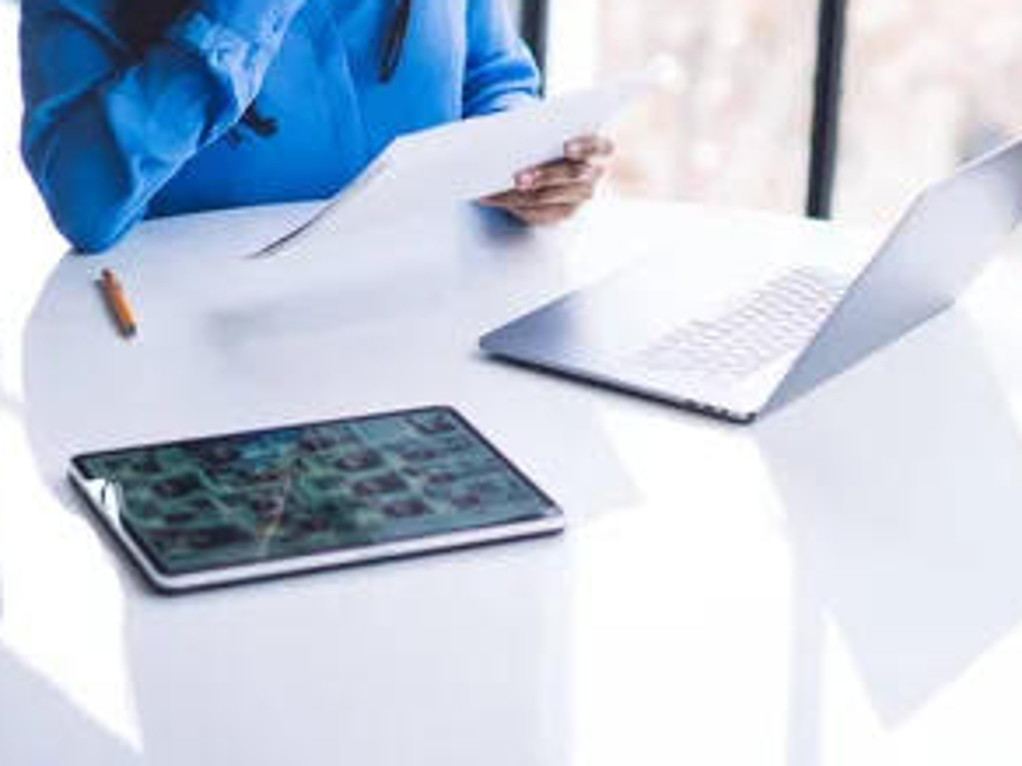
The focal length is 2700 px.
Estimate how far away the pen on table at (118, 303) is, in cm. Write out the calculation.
Endpoints: (104, 268), (133, 338)
Actual size ≈ 5.4 cm
Size in pixels = √((133 − 104)² + (338 − 268)²) = 76 px
Depth = focal length × actual size ÷ size in pixels = 2700 × 5.4 ÷ 76 = 191.8 cm
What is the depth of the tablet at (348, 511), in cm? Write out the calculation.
Endpoints: (103, 530), (522, 471)
Actual size ≈ 25.9 cm
Size in pixels = √((522 − 103)² + (530 − 471)²) = 423 px
Depth = focal length × actual size ÷ size in pixels = 2700 × 25.9 ÷ 423 = 165.3 cm
